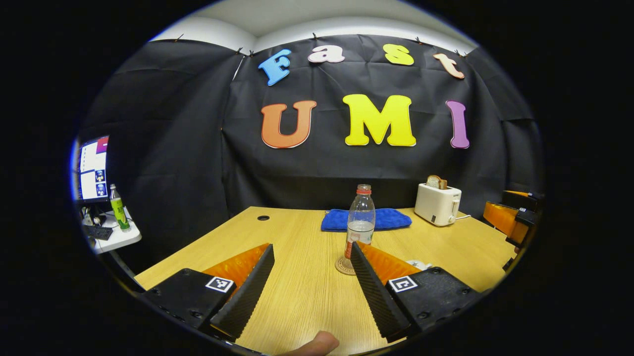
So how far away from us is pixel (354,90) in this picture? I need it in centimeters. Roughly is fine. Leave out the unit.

61

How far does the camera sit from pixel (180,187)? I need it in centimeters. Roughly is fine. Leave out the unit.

53

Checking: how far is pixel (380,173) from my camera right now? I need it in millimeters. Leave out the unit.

634

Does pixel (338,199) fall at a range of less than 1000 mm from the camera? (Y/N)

Y.

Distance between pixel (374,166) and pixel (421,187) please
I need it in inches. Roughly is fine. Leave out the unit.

9

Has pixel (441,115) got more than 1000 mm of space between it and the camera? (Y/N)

N.

